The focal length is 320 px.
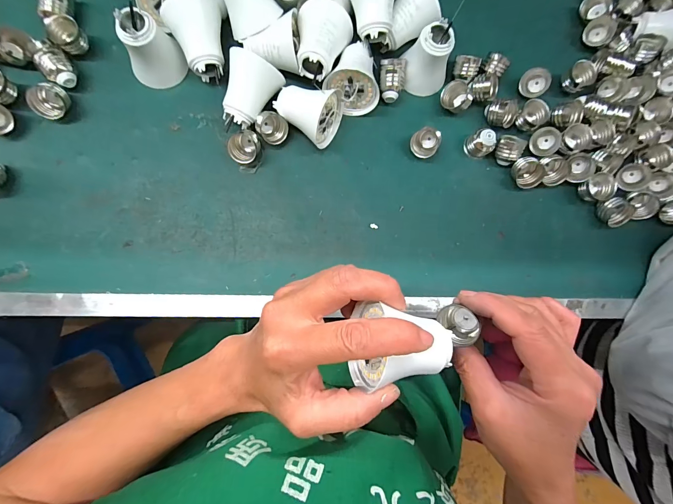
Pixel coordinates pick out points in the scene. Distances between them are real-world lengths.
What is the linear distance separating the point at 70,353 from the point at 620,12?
104.2cm

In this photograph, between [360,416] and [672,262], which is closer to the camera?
[360,416]

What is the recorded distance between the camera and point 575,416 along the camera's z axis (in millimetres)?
167

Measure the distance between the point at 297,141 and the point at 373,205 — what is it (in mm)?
99

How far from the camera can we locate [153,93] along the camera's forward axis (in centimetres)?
30.9

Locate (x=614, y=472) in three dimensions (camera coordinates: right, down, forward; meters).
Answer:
(0.333, 0.264, 0.381)

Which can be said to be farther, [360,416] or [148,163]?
[148,163]

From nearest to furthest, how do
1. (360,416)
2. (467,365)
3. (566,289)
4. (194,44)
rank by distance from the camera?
1. (360,416)
2. (467,365)
3. (194,44)
4. (566,289)

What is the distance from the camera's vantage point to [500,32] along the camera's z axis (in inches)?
13.80

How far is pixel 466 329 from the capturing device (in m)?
0.21

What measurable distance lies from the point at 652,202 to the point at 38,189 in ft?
1.95

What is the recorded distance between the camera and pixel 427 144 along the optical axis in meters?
0.32

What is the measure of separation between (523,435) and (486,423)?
2.0 cm

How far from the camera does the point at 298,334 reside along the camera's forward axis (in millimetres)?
161

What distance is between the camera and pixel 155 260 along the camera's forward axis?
0.29 metres

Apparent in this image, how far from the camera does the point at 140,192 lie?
29.9cm

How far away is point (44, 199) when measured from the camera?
292 millimetres

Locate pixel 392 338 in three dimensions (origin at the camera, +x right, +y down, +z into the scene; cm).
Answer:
(2.6, 4.1, 15.0)

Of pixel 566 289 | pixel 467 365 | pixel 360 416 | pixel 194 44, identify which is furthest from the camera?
pixel 566 289

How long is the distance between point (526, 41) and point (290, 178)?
0.30 meters

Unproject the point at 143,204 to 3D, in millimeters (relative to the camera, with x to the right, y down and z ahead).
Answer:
(-181, -45, 297)

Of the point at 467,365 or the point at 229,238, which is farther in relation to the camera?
the point at 229,238

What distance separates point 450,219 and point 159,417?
29.4 centimetres
